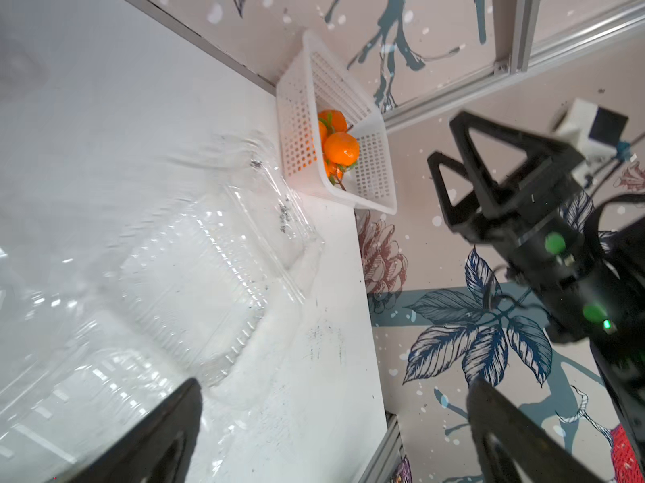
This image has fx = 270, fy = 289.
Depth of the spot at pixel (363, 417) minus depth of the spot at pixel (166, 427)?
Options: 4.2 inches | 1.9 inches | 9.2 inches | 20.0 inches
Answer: 20.0 inches
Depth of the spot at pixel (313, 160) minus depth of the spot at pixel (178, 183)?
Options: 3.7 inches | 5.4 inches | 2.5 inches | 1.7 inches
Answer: 3.7 inches
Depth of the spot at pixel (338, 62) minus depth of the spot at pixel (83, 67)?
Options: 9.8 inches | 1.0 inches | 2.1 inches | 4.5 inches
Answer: 9.8 inches
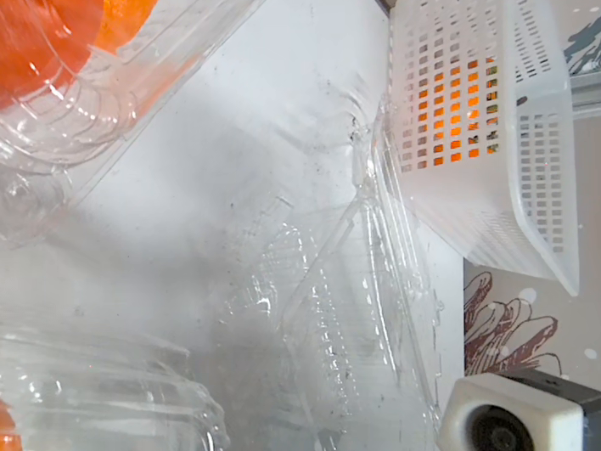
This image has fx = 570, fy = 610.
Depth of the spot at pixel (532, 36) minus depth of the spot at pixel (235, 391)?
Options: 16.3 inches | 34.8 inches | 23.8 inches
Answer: 16.3 inches
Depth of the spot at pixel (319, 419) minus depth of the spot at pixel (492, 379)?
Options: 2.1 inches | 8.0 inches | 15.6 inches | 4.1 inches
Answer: 8.0 inches
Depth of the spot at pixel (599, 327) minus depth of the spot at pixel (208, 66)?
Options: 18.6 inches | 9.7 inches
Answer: 18.6 inches
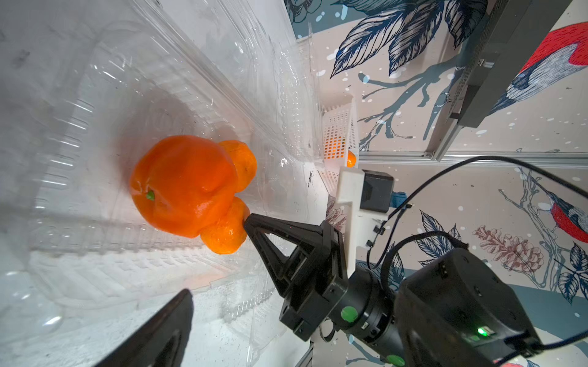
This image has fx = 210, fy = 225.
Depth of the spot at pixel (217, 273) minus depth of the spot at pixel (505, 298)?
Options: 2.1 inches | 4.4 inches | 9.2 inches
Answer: 4.4 inches
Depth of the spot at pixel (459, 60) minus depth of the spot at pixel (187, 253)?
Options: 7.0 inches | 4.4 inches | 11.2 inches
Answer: 11.2 inches
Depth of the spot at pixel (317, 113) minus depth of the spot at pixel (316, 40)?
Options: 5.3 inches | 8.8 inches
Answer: 5.3 inches
